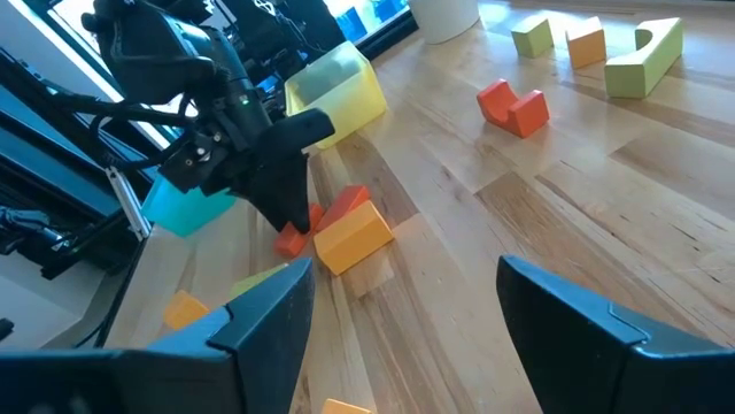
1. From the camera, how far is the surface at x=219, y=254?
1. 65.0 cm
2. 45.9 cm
2. 45.9 cm
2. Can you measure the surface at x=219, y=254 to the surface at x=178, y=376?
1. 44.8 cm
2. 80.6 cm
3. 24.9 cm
1. 44.8 cm
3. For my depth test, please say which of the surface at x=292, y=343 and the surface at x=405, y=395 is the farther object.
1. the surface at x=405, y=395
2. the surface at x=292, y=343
1. the surface at x=405, y=395
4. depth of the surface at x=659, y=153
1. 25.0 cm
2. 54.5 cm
1. 25.0 cm
